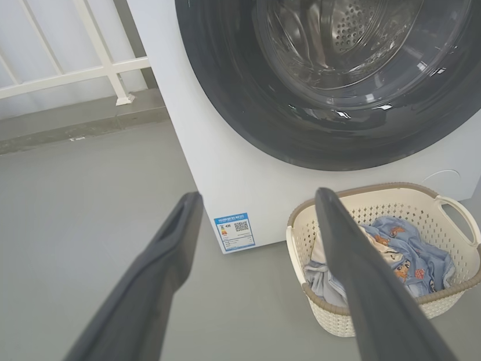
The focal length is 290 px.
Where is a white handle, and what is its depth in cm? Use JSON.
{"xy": [289, 229], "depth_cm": 48.7}
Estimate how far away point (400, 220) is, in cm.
57.1
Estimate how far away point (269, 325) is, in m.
0.494
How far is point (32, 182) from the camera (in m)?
0.926
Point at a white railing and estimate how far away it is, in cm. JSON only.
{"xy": [108, 69], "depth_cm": 107.3}
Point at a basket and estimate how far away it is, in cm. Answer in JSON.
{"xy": [402, 200], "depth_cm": 55.6}
